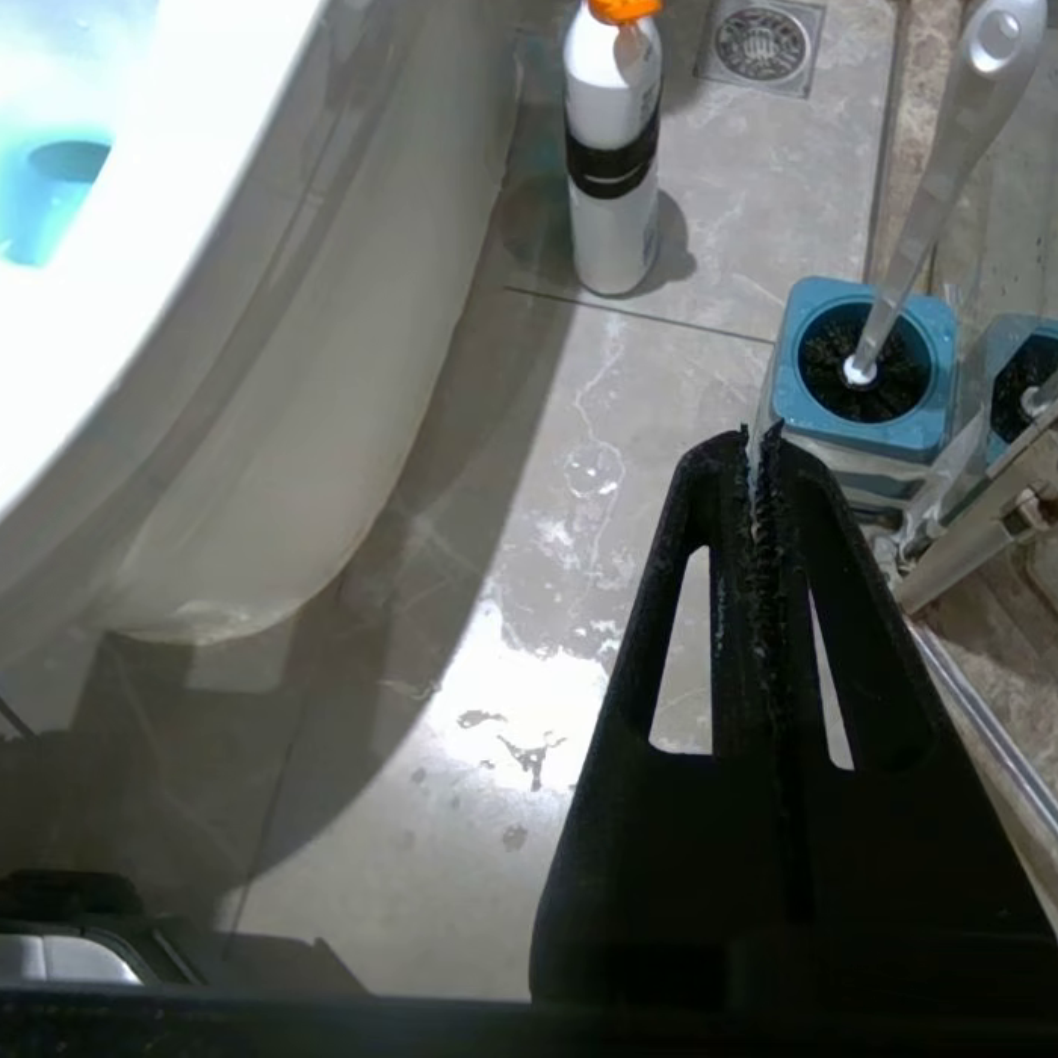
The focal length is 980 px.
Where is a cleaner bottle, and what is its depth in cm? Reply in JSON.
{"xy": [609, 135], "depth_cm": 58.6}
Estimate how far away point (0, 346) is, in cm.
29.8
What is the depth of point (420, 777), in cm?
65.4
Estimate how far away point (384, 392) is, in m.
0.673
